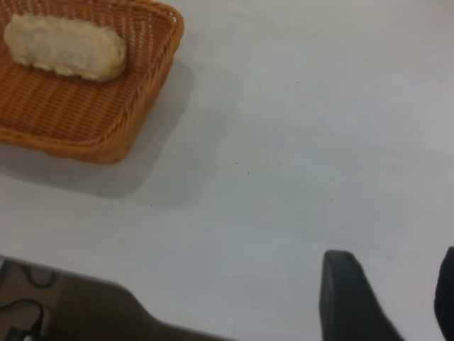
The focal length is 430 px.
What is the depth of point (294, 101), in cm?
51.4
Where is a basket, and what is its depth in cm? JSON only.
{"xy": [85, 121], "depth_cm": 49.3}
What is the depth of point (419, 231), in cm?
43.5
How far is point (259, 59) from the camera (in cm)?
54.5
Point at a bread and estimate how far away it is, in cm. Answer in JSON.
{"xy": [64, 46], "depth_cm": 49.2}
